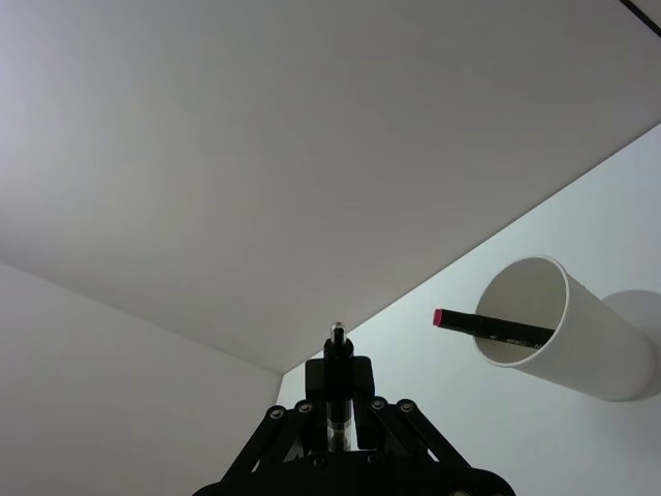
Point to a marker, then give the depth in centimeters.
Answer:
[493, 329], 31.5 centimeters

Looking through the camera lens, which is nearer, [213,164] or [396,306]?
[213,164]

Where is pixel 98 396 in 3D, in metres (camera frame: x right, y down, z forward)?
(-0.467, 0.301, 0.820)

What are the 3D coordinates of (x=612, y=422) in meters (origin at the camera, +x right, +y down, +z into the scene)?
(0.225, 0.138, 0.319)

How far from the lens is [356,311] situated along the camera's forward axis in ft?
2.463

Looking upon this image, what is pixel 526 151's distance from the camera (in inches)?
17.41

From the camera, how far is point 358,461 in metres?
0.109

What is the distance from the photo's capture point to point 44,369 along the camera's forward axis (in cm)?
79.6

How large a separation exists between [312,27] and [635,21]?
10.79 inches

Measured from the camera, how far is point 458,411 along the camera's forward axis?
1.527 ft

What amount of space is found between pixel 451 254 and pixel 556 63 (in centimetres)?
28.5

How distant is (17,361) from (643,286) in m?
0.989

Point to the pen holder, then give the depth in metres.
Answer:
[558, 331], 0.257 metres

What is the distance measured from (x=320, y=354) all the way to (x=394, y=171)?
0.543 meters

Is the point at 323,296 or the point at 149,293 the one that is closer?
the point at 323,296

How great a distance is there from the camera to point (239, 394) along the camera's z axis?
0.954 meters

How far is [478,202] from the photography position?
50.8 centimetres

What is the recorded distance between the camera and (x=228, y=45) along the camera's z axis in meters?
0.408

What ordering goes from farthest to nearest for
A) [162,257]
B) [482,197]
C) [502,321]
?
[162,257]
[482,197]
[502,321]
